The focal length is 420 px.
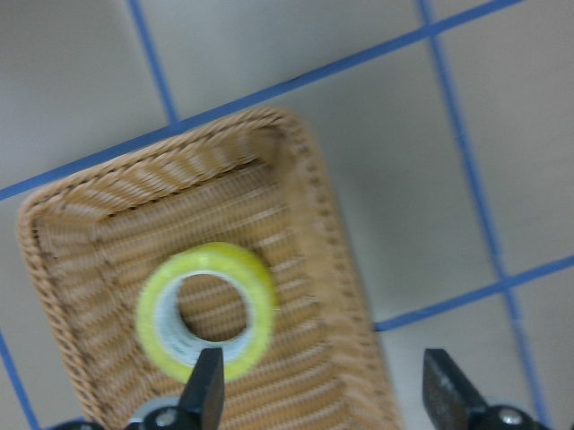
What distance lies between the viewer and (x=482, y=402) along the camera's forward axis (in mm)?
114

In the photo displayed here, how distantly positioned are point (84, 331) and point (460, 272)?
326 mm

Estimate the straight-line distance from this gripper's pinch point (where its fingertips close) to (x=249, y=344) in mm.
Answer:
194

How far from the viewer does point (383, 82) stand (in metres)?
0.365

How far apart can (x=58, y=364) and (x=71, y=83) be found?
263mm

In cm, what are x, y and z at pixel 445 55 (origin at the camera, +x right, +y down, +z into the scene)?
(13.5, -14.0, 36.1)

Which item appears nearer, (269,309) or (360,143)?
(269,309)

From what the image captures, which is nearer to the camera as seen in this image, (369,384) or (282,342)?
(369,384)

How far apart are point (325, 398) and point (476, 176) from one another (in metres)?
0.245

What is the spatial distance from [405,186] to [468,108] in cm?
8.6

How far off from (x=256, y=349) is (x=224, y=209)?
0.411 feet

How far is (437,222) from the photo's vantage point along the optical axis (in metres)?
0.374

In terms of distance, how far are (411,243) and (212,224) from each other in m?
0.181

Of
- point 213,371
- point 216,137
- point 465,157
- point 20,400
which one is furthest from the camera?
point 20,400

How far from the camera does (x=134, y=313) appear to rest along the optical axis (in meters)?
0.384

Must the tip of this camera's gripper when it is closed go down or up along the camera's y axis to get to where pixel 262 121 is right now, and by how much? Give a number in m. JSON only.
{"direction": "up", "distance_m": 0.131}

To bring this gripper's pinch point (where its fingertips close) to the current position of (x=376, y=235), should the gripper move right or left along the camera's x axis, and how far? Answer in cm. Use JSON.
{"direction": "right", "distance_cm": 6.6}

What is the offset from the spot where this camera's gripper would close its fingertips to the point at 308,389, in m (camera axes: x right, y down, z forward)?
(0.006, 0.103, 0.227)

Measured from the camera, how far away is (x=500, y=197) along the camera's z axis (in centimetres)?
36.9

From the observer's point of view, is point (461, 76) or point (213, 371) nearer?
point (213, 371)

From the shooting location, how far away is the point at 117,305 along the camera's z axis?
1.243ft

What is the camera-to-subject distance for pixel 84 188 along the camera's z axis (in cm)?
31.3

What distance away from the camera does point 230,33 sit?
0.366 meters

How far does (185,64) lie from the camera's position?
1.215 ft

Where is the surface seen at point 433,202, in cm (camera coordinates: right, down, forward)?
(12.9, -1.2, 37.2)

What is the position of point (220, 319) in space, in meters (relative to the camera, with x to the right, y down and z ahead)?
(-0.063, 0.094, 0.381)

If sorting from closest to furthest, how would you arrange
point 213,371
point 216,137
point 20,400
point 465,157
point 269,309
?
point 213,371, point 216,137, point 269,309, point 465,157, point 20,400
